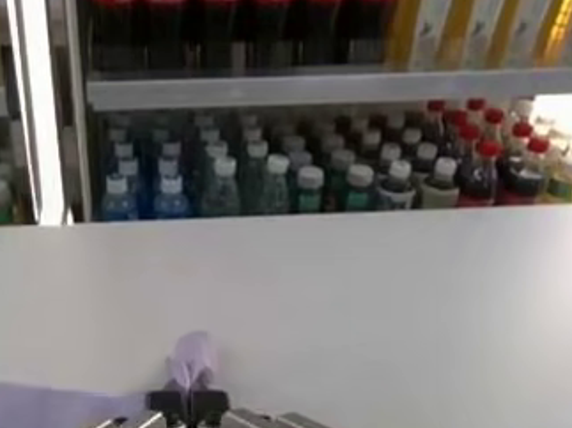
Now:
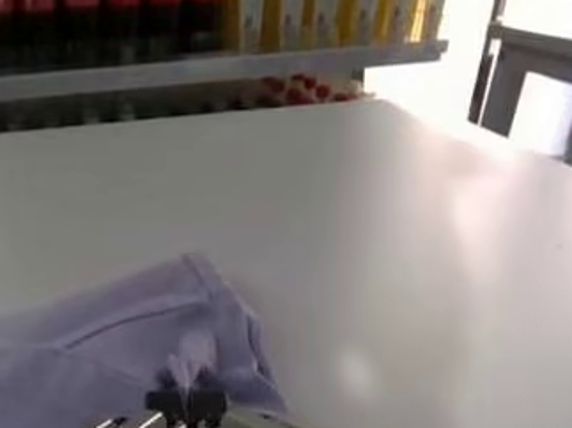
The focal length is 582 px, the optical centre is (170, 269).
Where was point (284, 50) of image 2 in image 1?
[464, 67]
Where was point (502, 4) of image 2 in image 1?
out of view
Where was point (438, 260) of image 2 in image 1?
out of view
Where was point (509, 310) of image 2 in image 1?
out of view
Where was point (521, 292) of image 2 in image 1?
out of view
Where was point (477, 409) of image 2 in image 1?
out of view
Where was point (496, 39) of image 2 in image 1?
out of view
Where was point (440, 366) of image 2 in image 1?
out of view
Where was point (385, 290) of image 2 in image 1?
out of view
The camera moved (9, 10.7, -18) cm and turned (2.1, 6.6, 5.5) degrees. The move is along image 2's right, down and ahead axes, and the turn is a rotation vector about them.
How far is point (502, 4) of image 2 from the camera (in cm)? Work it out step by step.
Same point in image 1: out of view, so can't triangulate
Depth by eye ≈ 102.0 cm
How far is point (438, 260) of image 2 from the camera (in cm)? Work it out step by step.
Same point in image 1: out of view, so can't triangulate
Depth by eye ≈ 31.7 cm
